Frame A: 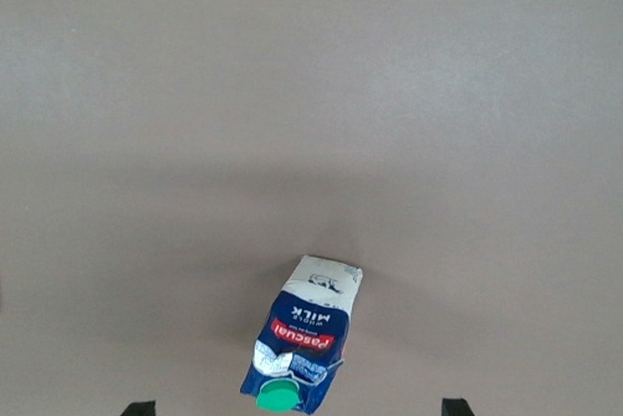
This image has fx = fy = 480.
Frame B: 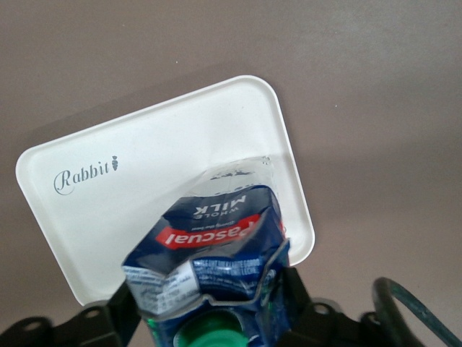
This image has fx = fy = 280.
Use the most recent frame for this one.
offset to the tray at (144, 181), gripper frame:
8.8 centimeters to the left, then 3.4 centimeters up, then 15.9 centimeters forward.
